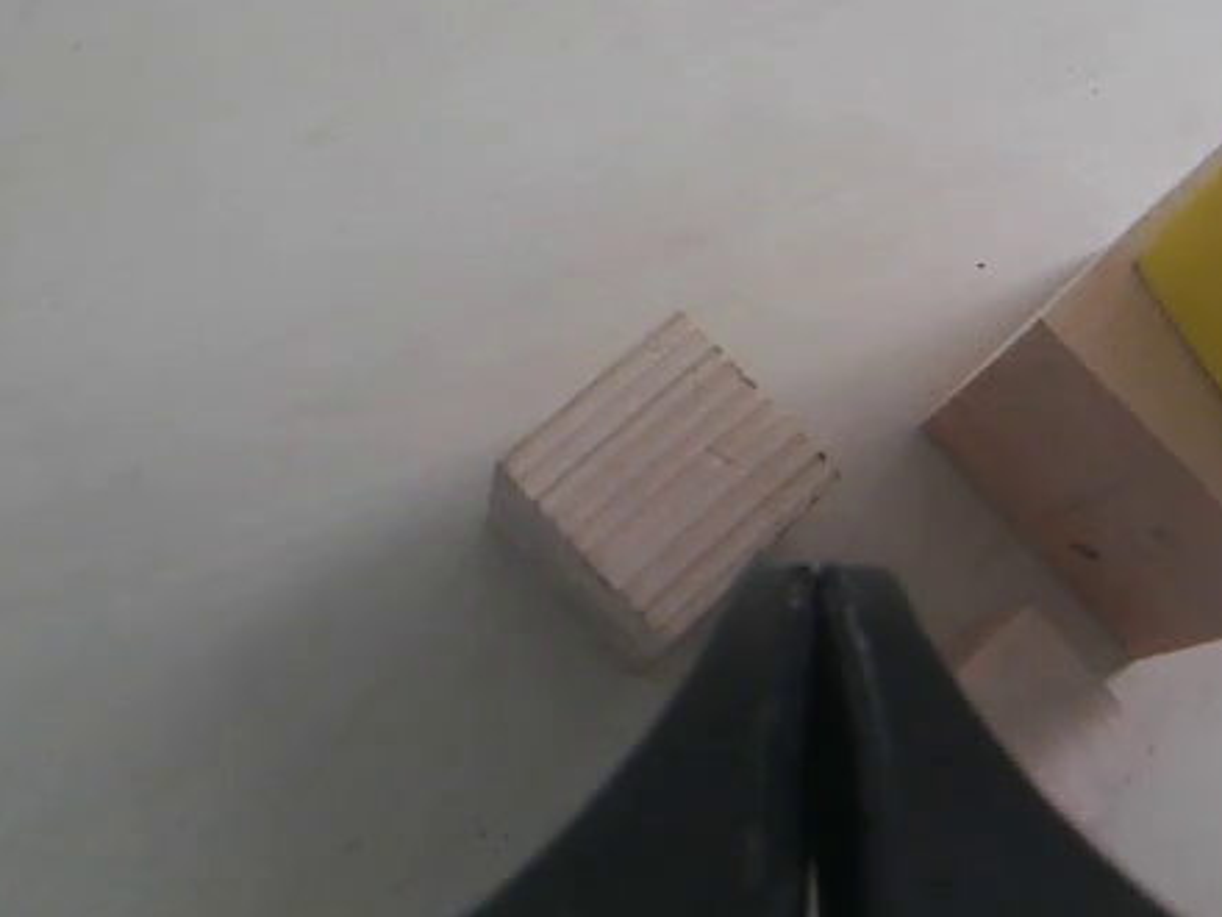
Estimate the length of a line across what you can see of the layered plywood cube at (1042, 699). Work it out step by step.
Physical size ≈ 4.1 cm
Endpoints: (984, 628), (1114, 787)
Apparent size = √((1114 - 984)² + (787 - 628)²) = 205 px
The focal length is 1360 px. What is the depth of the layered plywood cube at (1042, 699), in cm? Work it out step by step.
Depth = focal length · physical size / apparent size = 1360 · 4.1 / 205 = 27.2 cm
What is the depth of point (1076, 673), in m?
0.287
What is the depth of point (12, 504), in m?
0.284
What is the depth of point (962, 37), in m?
0.387
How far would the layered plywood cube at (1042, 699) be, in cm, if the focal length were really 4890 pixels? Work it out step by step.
Depth = focal length · physical size / apparent size = 4890 · 4.1 / 205 = 97.8 cm
